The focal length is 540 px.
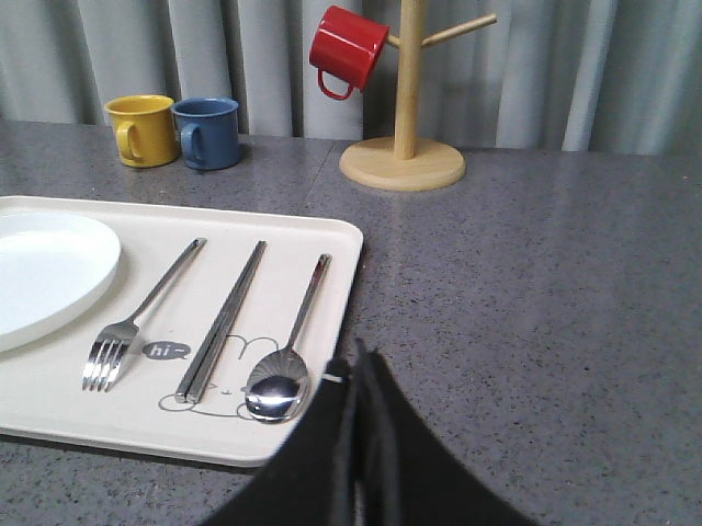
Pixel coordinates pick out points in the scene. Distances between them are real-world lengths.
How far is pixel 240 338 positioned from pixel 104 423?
0.099 m

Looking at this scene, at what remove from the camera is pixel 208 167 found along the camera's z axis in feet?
2.068

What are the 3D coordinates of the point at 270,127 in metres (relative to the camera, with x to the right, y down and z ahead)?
(-0.105, -0.168, 0.739)

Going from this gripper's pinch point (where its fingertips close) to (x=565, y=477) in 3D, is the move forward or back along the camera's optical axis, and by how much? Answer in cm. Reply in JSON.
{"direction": "forward", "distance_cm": 16.4}

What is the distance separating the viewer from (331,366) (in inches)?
4.19

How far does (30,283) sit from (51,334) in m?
0.070

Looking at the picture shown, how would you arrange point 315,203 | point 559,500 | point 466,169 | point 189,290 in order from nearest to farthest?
point 559,500 < point 189,290 < point 315,203 < point 466,169

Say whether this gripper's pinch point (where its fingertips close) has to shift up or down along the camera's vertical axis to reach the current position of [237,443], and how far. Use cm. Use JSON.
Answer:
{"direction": "down", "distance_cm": 7.4}

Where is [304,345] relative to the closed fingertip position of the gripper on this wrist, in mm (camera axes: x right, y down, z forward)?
(-32, 33, 250)

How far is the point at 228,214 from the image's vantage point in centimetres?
50.9

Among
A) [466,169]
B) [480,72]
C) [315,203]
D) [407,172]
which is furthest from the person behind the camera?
[480,72]

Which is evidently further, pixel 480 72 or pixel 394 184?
pixel 480 72

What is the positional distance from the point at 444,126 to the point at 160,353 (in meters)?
0.496

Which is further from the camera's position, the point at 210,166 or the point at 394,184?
the point at 210,166

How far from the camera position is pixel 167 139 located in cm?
63.7

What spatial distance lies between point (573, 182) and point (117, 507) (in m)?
0.537

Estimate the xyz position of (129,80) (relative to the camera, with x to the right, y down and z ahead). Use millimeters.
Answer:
(-299, -234, 748)

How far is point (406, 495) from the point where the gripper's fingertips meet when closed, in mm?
50

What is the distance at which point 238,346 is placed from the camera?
1.203 ft

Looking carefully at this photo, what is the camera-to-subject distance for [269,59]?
2.299 ft

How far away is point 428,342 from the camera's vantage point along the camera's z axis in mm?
371

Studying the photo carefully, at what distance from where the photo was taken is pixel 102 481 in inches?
10.97

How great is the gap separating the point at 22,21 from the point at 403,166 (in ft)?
1.792

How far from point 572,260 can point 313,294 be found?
0.744 feet

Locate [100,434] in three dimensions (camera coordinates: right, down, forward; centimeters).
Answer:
(-13.7, 10.2, 30.2)

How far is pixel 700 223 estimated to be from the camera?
523 millimetres

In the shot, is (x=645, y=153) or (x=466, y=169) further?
(x=645, y=153)
